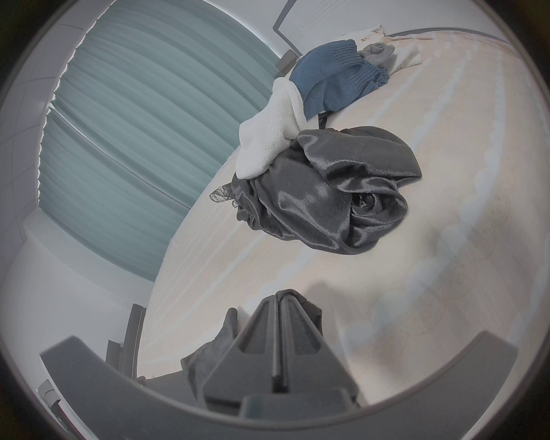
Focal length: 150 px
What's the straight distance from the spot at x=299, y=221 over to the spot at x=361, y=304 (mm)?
82mm
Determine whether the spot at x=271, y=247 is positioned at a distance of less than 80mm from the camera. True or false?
False
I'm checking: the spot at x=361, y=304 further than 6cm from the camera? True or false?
True
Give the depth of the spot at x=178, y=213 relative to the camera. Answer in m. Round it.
1.50m
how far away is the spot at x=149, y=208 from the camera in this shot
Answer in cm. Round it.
135cm
